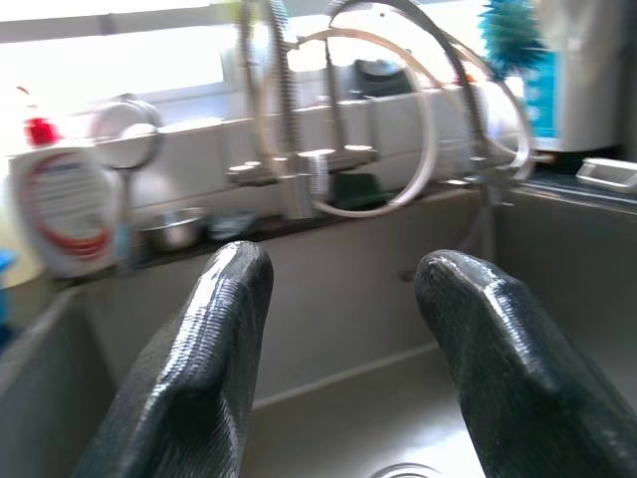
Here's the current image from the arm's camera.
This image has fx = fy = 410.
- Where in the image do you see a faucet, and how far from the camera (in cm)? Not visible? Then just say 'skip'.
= (287,131), 30.7 centimeters
